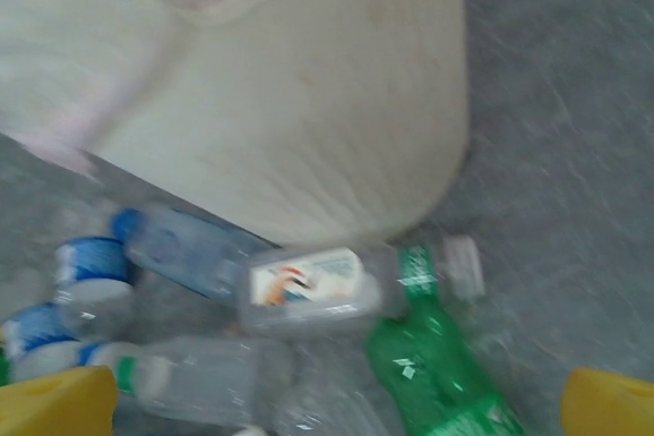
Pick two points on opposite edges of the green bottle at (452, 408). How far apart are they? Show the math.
True size ≈ 5.6 cm
Endpoints: (408, 435), (492, 384)
Size in the image = √((492 - 408)² + (435 - 384)²) = 98 px
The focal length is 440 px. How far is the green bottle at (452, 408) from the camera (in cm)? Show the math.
Distance = focal length × true size / size in the image = 440 × 5.6 / 98 = 25.1 cm
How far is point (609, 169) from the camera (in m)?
0.31
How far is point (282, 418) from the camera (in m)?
0.28
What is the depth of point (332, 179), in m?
0.23
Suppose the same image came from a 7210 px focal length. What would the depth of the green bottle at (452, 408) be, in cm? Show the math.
Distance = focal length × true size / size in the image = 7210 × 5.6 / 98 = 412.0 cm
